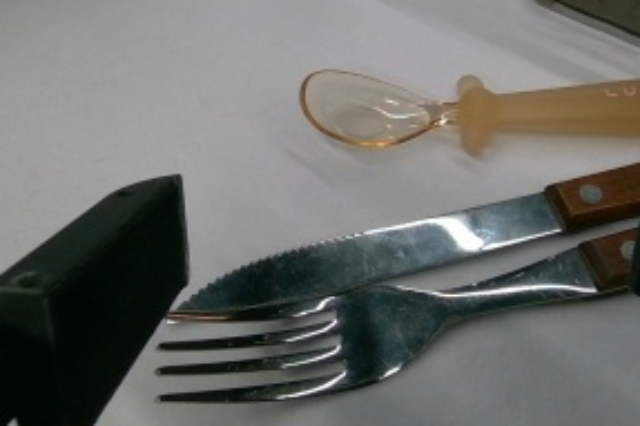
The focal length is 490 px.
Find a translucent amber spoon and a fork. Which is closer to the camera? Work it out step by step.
Translucent amber spoon: at (366, 112), depth ~ 16.4 cm
Fork: at (389, 320), depth ~ 12.0 cm
Depths: 12.0 < 16.4
Answer: fork
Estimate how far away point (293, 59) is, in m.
0.183
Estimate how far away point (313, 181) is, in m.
0.149
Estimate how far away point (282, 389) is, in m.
0.114
